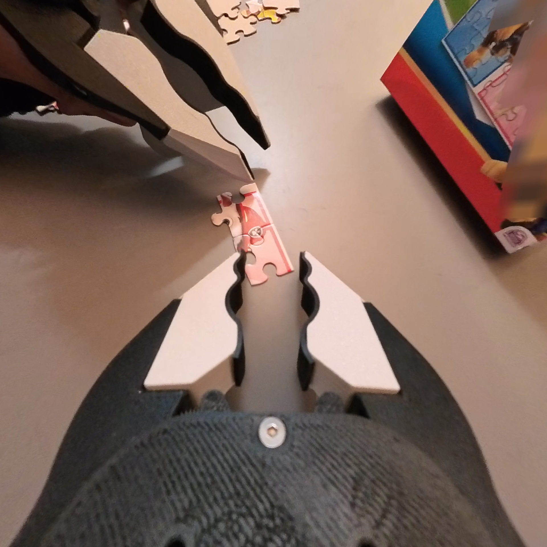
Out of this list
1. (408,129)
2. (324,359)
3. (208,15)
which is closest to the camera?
(324,359)

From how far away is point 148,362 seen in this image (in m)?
0.068

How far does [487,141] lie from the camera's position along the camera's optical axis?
0.501 feet

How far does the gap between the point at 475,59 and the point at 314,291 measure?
192mm

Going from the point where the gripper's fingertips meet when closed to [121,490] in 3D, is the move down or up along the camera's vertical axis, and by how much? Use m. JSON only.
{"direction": "down", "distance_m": 0.054}

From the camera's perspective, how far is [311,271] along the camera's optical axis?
0.369 ft

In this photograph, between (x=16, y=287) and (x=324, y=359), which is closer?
(x=324, y=359)

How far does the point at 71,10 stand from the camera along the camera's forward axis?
0.094 m

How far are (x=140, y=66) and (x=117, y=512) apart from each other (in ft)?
0.534

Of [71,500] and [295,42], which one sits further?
[295,42]

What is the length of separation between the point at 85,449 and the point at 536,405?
229 millimetres

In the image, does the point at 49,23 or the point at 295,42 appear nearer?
the point at 49,23

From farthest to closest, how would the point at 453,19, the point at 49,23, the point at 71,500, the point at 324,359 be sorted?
the point at 453,19 → the point at 49,23 → the point at 324,359 → the point at 71,500

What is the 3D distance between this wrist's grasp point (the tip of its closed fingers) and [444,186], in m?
0.158

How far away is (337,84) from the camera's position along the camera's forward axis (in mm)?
222

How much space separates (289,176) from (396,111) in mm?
126

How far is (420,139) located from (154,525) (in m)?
0.276

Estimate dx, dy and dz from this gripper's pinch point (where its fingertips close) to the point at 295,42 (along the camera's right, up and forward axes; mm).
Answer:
(22, 224, 85)

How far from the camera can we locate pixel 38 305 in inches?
6.06

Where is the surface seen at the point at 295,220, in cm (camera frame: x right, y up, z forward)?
(1.7, 4.1, 17.8)

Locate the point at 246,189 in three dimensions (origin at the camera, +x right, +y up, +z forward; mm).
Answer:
(-21, 67, 184)

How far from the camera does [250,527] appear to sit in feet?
0.125

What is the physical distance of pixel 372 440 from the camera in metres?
0.049

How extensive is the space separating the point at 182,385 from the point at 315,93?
262 mm

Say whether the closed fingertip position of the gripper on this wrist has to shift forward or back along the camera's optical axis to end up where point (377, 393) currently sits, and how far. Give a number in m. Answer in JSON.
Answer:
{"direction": "back", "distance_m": 0.091}

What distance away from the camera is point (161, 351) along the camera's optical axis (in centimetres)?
7.2

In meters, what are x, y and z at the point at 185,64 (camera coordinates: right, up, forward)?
(-0.053, 0.128, 0.140)
